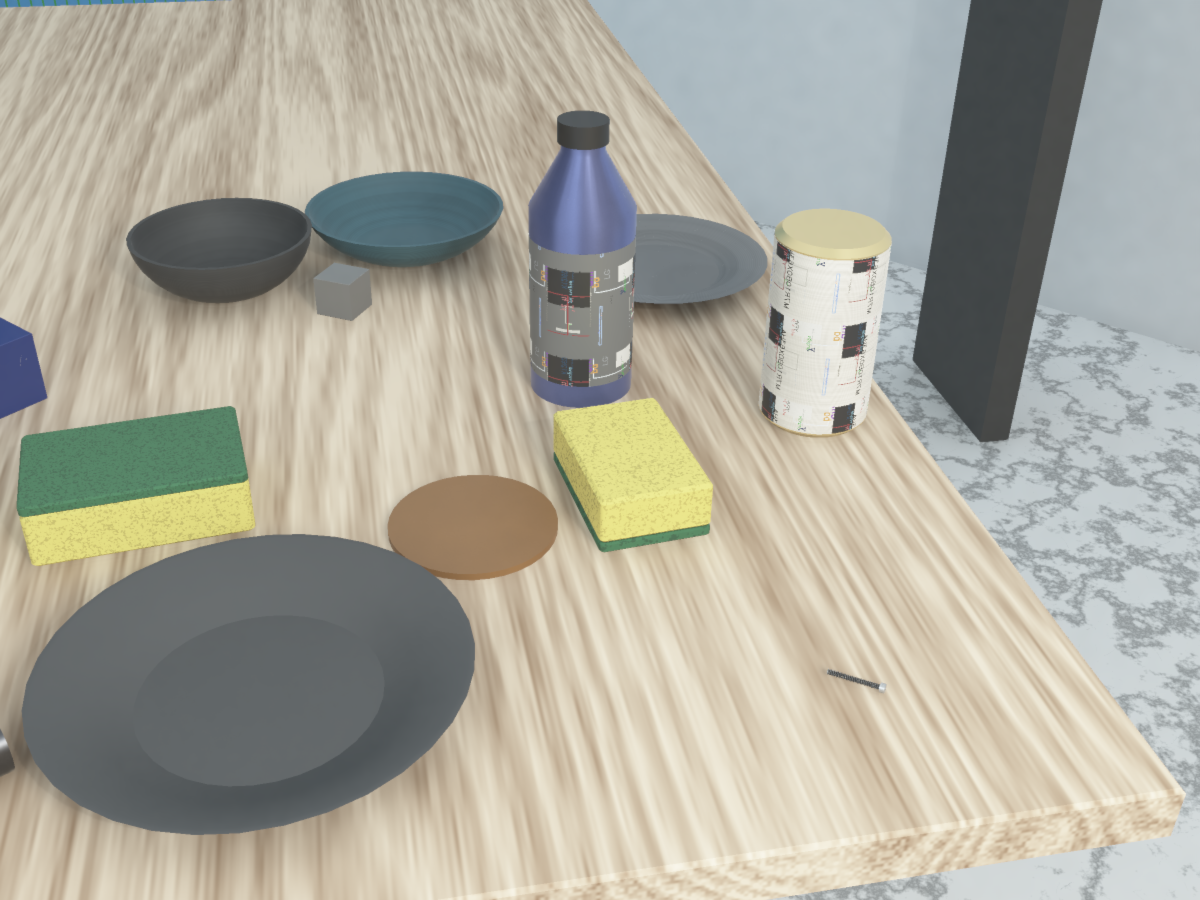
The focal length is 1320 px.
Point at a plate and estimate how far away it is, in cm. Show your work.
Pixel: (248, 684)
Endpoints: (24, 735), (471, 634)
Apparent span = sqrt((471 - 24)^2 + (735 - 634)^2) = 458 px
Actual span ≈ 19.0 cm
Depth = focal length * actual span / apparent span = 1320 * 19.0 / 458 = 54.8 cm
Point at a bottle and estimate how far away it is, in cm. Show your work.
Pixel: (581, 270)
Endpoints: (529, 259), (634, 259)
Apparent span = 634 - 529 = 105 px
Actual span ≈ 6.2 cm
Depth = focal length * actual span / apparent span = 1320 * 6.2 / 105 = 77.9 cm
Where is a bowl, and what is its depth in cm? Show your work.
Pixel: (404, 217)
Endpoints: (309, 219), (498, 219)
Apparent span = 498 - 309 = 189 px
Actual span ≈ 14.2 cm
Depth = focal length * actual span / apparent span = 1320 * 14.2 / 189 = 99.2 cm
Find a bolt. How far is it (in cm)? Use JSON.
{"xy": [858, 680], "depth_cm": 60.7}
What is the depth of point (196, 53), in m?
1.438
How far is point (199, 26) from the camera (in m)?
1.529
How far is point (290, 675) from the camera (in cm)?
60.2
